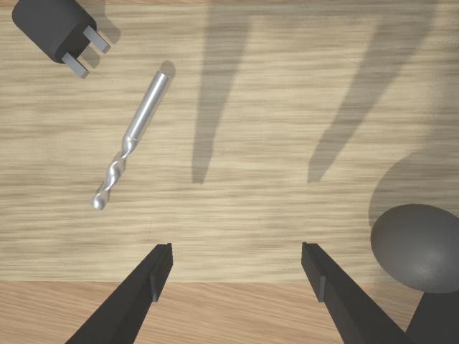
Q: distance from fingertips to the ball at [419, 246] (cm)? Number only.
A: 10.4
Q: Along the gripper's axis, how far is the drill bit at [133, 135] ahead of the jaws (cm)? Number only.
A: 3.6
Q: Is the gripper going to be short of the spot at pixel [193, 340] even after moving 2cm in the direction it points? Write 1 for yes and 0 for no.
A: 1
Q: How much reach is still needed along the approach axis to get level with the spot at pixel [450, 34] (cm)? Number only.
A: 4.9
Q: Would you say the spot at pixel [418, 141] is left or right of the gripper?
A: right
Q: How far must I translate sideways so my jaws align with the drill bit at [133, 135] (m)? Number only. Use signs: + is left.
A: +0.071
